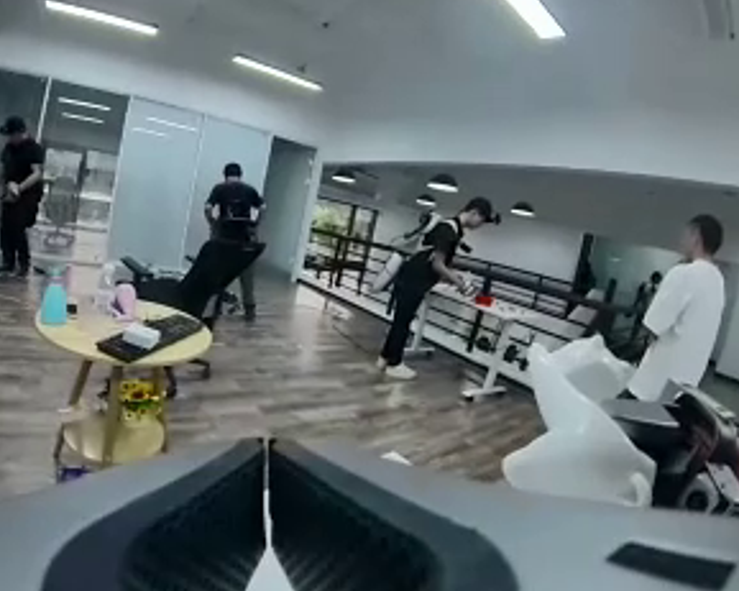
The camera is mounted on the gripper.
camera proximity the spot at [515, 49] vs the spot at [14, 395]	spot at [14, 395]
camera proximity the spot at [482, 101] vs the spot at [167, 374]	spot at [167, 374]
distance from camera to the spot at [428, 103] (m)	4.4
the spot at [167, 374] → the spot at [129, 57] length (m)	4.4
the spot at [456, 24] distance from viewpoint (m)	3.8
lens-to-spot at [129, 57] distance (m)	3.7
